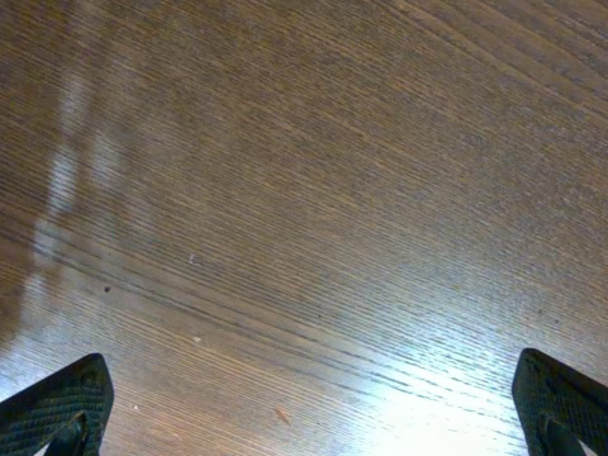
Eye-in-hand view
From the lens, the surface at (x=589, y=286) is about nineteen centimetres away.
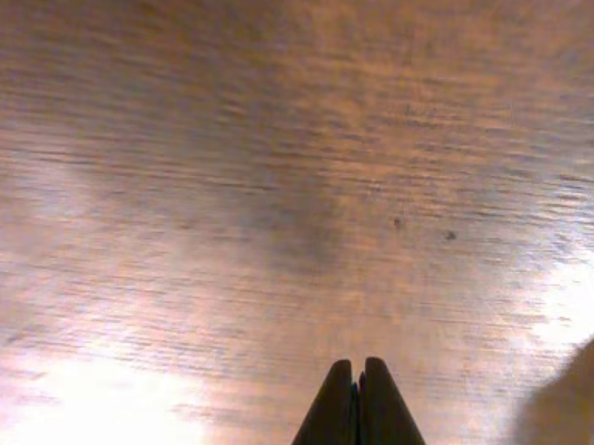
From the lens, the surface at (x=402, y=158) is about nine centimetres away.
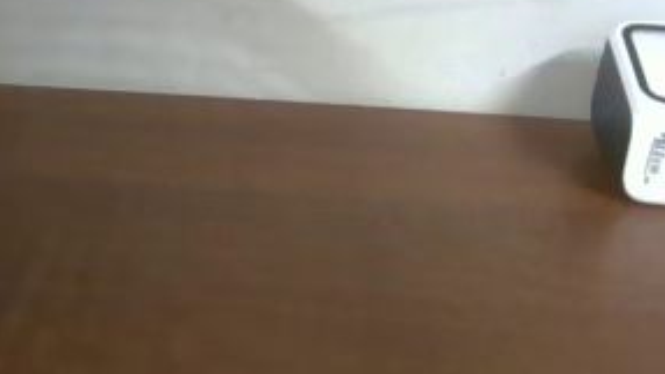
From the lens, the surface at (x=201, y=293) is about forty centimetres away.
